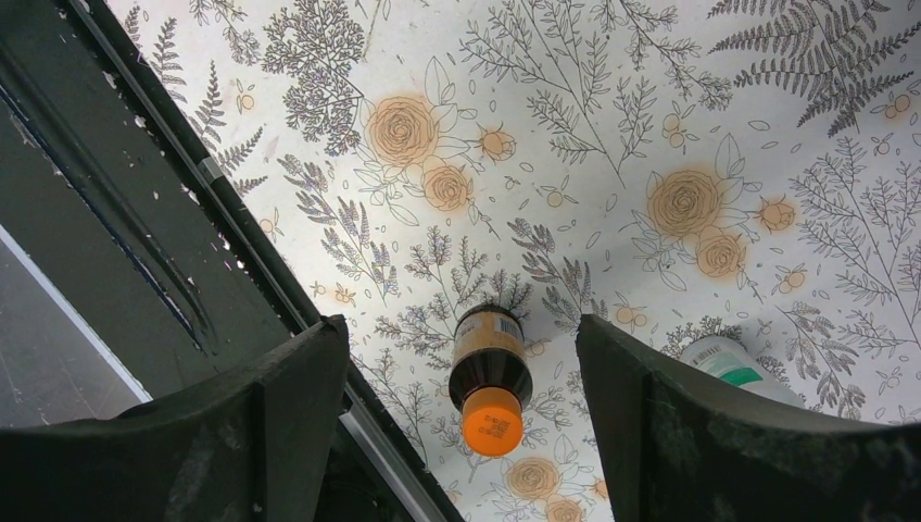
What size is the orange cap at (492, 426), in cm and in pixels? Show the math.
True size ≈ 3.2 cm
Edge pixels: (492, 387), (492, 456)
Size in the image = 456 - 387 = 69 px
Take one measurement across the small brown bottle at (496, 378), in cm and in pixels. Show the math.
True size ≈ 4.3 cm
Edge pixels: (448, 389), (529, 372)
Size in the image = √((529 - 448)² + (389 - 372)²) = 83 px
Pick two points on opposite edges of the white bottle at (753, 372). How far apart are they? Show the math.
True size ≈ 6.2 cm
Edge pixels: (692, 343), (793, 391)
Size in the image = √((793 - 692)² + (391 - 343)²) = 112 px
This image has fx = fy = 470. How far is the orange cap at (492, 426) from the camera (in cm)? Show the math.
Depth = focal length · true size / size in the image = 470 · 3.2 / 69 = 21.8 cm
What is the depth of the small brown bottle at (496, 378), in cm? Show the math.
Depth = focal length · true size / size in the image = 470 · 4.3 / 83 = 24.3 cm
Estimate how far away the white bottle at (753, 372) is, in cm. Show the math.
Depth = focal length · true size / size in the image = 470 · 6.2 / 112 = 26.0 cm
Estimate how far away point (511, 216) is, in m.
0.284
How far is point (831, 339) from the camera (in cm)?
30.1
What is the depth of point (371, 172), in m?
0.279
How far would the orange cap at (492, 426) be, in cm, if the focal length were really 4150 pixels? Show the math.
Depth = focal length · true size / size in the image = 4150 · 3.2 / 69 = 192.5 cm
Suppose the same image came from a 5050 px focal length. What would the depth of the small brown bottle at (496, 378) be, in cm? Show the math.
Depth = focal length · true size / size in the image = 5050 · 4.3 / 83 = 261.6 cm
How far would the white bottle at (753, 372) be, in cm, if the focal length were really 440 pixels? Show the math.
Depth = focal length · true size / size in the image = 440 · 6.2 / 112 = 24.4 cm
